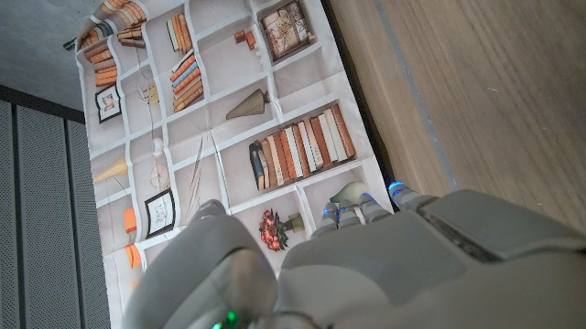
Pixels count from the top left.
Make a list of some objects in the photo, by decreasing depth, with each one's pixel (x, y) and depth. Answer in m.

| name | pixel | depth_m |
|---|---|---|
| grey perforated panel | [95, 307] | 0.965 |
| bookshelf print fabric backdrop | [175, 101] | 0.623 |

